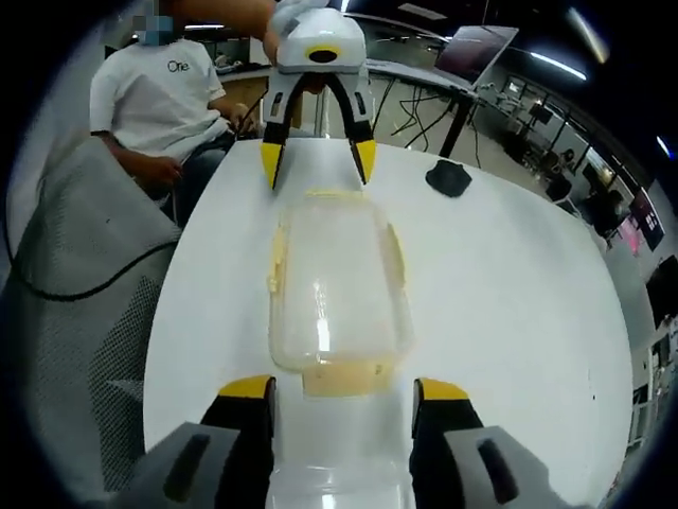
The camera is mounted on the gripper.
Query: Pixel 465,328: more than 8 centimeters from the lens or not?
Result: yes
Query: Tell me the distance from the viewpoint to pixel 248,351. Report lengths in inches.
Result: 5.9 inches
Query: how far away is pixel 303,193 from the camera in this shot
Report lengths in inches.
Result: 9.8 inches
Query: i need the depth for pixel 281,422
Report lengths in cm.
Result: 12.6 centimeters
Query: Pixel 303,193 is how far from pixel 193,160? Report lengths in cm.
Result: 46.5 centimeters
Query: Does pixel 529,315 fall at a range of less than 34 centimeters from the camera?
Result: yes
